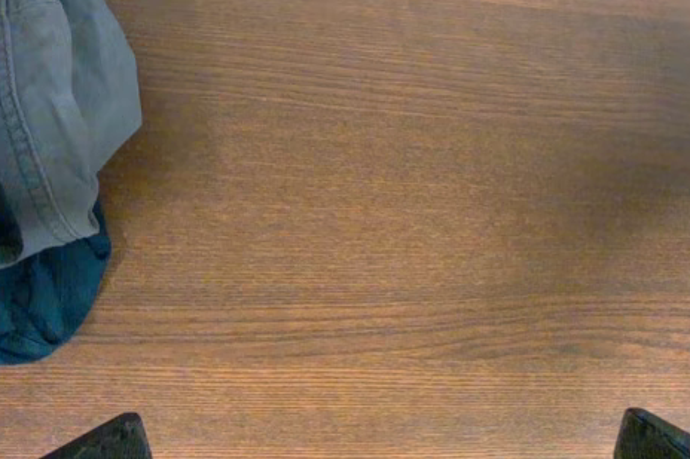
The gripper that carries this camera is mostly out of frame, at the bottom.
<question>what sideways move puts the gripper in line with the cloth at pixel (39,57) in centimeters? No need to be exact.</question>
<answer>Left by 17 cm</answer>
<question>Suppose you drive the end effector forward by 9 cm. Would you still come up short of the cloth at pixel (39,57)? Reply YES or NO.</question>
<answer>YES</answer>
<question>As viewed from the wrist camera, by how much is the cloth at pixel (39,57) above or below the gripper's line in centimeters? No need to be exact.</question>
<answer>Up by 6 cm</answer>
